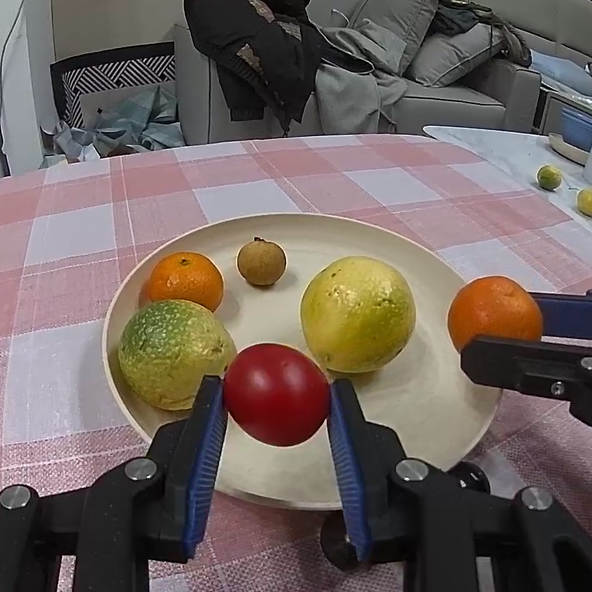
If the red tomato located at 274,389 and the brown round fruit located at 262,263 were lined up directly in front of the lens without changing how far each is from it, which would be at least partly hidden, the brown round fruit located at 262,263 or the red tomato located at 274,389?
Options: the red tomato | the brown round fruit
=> the brown round fruit
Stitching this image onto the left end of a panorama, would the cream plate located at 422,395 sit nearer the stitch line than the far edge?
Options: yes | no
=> yes
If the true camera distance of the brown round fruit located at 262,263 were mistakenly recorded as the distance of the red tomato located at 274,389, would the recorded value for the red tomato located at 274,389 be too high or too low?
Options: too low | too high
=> too high
